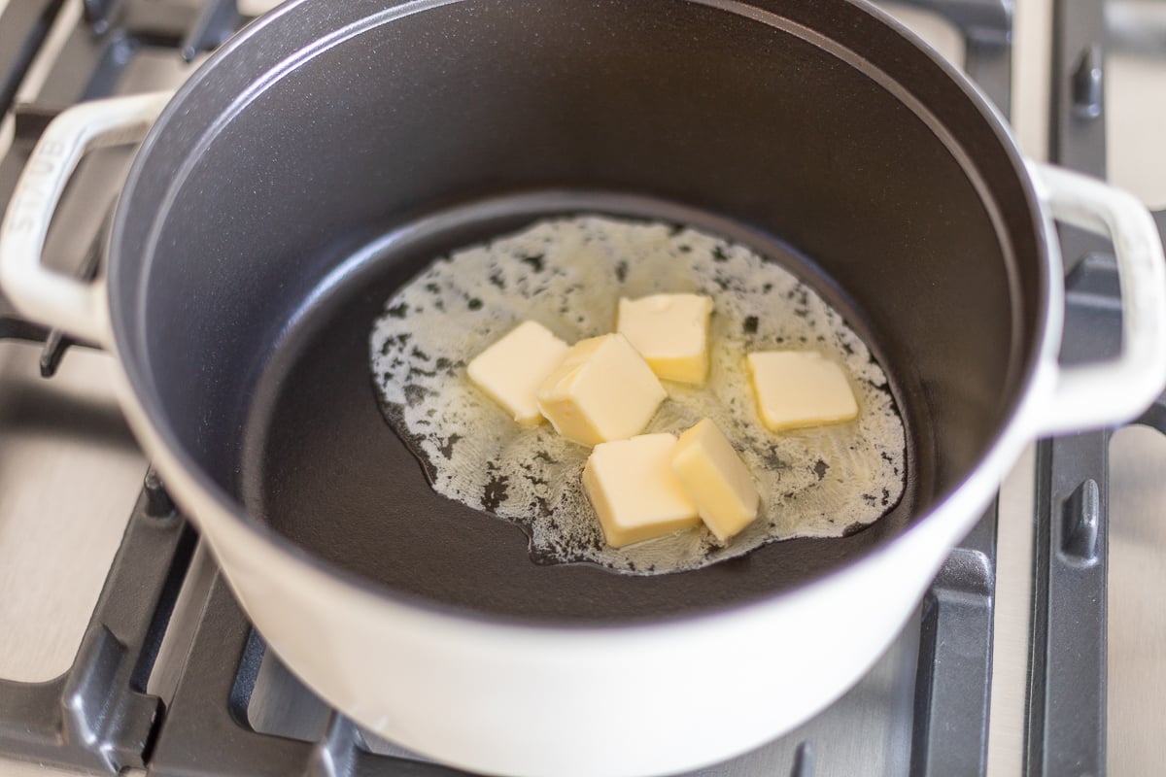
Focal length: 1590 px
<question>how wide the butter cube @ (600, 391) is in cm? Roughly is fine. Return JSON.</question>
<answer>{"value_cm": 3}</answer>
